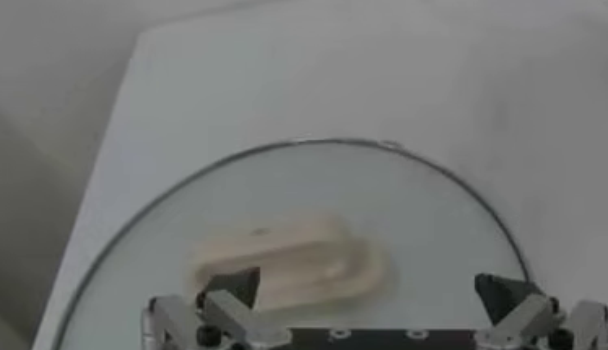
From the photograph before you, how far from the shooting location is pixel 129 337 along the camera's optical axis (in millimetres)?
318

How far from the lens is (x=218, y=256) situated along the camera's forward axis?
273 mm

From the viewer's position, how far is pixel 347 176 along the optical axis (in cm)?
37.5

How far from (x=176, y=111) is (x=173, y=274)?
182 millimetres

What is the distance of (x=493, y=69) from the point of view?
436 millimetres

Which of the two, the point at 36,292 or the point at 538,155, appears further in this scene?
the point at 36,292

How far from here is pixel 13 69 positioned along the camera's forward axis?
60.6 cm

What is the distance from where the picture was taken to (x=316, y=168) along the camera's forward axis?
1.266ft

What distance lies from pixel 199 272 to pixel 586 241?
218 mm

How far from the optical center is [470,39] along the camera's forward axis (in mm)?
474

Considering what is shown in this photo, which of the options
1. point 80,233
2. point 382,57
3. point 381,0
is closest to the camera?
point 80,233

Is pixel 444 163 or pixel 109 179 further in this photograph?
pixel 109 179

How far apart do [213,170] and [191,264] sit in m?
0.14

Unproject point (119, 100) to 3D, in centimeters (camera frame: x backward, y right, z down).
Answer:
(-51.3, -17.2, -7.0)

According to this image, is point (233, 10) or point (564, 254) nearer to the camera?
point (564, 254)

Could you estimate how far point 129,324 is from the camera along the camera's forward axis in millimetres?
325

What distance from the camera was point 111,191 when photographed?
42.0cm

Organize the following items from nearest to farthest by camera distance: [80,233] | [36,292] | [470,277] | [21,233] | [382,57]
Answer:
[470,277], [80,233], [382,57], [21,233], [36,292]

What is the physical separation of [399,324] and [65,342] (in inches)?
7.68

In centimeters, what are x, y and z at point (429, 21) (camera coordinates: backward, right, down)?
(-50.6, 12.2, -14.7)

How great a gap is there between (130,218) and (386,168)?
182mm

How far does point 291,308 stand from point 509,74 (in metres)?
0.27

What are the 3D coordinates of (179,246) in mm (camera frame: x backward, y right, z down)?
(-360, -81, 47)
